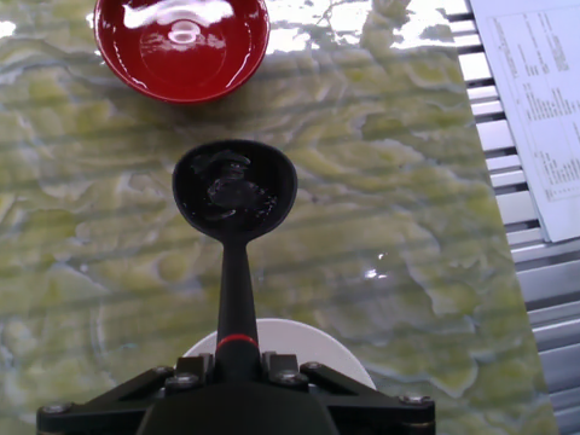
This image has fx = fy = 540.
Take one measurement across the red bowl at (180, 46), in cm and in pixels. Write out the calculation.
Real span ≈ 15.0 cm
Opposite edges: (100, 51), (265, 51)
Apparent span = 265 − 100 = 165 px
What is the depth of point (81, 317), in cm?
49.2
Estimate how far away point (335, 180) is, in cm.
54.9
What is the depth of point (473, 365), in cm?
52.4
